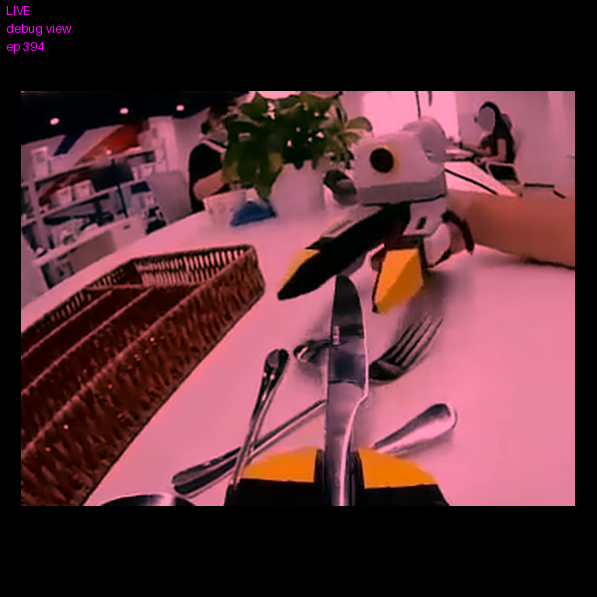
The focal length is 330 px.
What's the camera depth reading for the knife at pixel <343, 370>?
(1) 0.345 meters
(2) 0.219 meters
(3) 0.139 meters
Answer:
(3)
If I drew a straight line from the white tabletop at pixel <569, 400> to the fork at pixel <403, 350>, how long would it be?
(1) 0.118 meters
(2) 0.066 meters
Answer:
(1)
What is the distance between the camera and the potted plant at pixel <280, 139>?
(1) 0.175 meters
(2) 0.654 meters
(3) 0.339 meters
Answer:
(2)
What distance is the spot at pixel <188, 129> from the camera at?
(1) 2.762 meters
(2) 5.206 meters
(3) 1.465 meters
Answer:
(2)
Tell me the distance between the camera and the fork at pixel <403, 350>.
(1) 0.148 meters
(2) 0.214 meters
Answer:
(2)
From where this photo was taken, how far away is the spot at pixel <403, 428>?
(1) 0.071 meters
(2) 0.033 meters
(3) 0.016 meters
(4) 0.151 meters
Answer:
(4)
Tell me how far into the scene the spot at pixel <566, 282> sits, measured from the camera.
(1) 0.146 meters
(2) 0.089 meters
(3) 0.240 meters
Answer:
(3)
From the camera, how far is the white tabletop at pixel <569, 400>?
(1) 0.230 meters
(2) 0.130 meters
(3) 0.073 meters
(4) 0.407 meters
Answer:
(2)
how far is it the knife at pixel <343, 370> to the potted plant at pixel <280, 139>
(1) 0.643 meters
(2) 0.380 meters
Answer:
(1)
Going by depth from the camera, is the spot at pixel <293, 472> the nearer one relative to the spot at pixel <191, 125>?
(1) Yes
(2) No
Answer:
(1)
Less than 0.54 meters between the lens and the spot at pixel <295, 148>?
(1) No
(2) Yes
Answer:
(1)
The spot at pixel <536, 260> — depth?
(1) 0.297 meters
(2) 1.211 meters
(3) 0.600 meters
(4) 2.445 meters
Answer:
(1)
